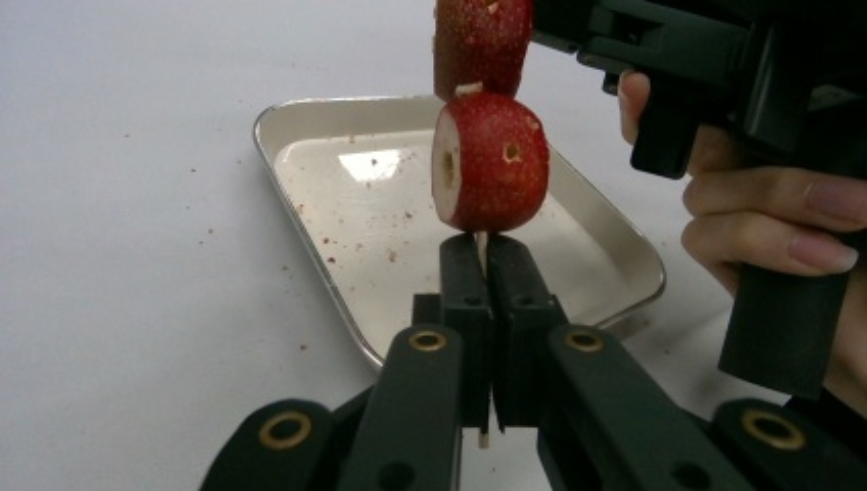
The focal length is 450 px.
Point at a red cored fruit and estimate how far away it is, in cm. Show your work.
Position in the image: (489, 158)
Edges: (490, 95), (490, 230)
Span in pixels = 230 - 95 = 135 px
Actual span ≈ 2.8 cm
Depth = focal length × actual span / span in pixels = 450 × 2.8 / 135 = 9.3 cm
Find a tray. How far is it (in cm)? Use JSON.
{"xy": [344, 148], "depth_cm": 21.4}
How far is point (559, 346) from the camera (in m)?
0.068
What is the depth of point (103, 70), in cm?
20.6
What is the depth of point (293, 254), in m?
0.166
